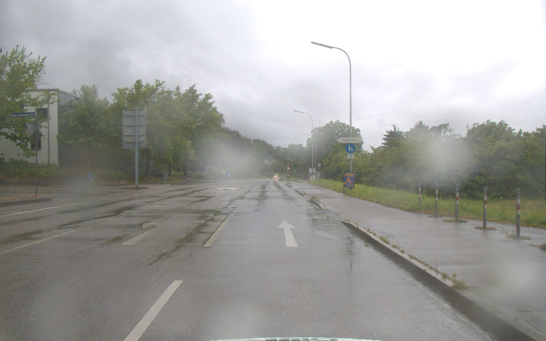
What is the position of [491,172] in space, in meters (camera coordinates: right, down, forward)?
(25.16, 0.50, 54.03)

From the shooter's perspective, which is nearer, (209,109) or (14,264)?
(14,264)

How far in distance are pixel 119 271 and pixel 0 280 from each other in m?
1.54

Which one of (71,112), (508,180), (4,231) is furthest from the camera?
(508,180)

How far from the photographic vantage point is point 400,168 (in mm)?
52647

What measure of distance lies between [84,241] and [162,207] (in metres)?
9.31

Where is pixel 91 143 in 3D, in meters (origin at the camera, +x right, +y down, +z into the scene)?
(-19.14, -2.42, 47.19)

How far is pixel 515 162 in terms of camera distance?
2093 inches

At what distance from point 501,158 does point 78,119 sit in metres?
47.7

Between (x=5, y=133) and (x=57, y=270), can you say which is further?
(x=5, y=133)

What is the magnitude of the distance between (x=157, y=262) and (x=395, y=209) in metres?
11.0

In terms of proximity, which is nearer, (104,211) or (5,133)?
(104,211)

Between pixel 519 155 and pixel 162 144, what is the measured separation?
41.2 m

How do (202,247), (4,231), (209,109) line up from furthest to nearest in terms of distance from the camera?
(209,109), (4,231), (202,247)

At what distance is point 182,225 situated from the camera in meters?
12.7

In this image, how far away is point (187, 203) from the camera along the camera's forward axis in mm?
21168

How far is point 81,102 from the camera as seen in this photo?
161 ft

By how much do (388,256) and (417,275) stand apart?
1.53 metres

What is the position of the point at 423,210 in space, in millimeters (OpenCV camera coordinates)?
(4720, 1338, 14868)

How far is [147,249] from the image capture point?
8.88 m

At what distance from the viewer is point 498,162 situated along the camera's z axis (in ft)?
174

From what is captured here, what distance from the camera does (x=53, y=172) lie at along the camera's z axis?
4640cm

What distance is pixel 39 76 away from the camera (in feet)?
146
